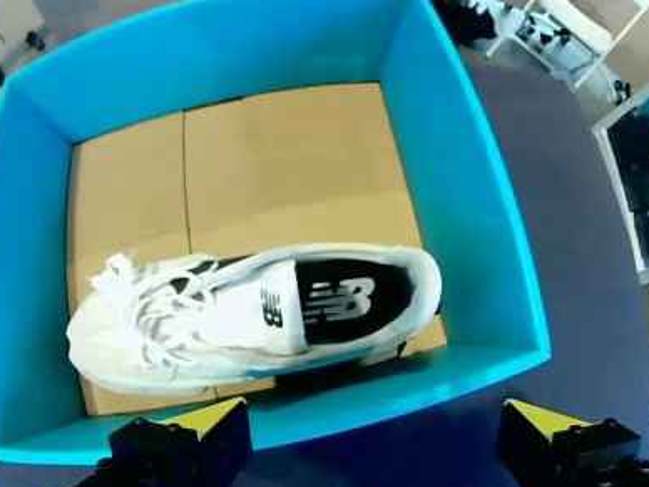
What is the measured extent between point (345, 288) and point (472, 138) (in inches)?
4.98

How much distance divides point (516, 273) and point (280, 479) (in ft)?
0.839

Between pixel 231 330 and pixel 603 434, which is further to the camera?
pixel 231 330

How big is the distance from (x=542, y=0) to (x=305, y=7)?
61.50 inches

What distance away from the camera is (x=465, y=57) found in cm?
142.3

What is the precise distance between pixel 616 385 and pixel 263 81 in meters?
0.534

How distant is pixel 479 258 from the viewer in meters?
0.224

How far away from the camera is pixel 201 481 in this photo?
0.232 ft

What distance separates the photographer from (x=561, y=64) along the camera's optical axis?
1504mm

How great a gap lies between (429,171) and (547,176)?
0.194 metres

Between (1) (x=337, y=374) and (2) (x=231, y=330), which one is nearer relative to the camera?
(2) (x=231, y=330)

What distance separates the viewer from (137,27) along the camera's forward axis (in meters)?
0.212

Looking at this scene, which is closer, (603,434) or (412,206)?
(603,434)

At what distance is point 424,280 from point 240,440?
0.126 meters

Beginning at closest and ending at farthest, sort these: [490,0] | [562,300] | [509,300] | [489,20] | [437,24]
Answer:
[509,300] < [437,24] < [562,300] < [489,20] < [490,0]

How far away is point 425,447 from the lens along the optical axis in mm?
271

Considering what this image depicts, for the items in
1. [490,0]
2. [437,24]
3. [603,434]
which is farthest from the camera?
[490,0]

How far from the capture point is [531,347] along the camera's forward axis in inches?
6.79

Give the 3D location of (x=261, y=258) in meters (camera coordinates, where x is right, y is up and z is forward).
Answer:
(-0.036, -0.008, 0.201)

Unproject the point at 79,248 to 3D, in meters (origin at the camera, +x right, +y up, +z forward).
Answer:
(-0.250, 0.002, 0.294)

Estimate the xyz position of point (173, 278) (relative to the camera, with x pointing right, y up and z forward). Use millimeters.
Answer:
(-97, -20, 209)

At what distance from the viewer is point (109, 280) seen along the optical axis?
0.214 meters

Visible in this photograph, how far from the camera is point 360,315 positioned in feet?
0.683
